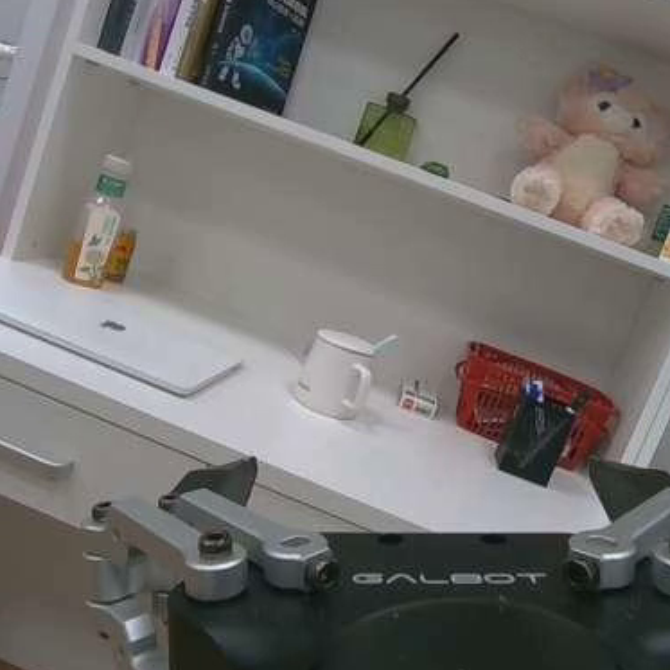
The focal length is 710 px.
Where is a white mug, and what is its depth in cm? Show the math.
Position in the image: (333, 387)
Opposite edges: (322, 414), (352, 336)
Size in the image = sqrt((352 - 322)^2 + (414 - 336)^2) = 84 px
Real size ≈ 10.4 cm
Depth = focal length * real size / size in the image = 710 * 10.4 / 84 = 87.9 cm
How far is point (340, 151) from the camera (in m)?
0.880
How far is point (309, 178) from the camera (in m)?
1.211
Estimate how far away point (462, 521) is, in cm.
72.5
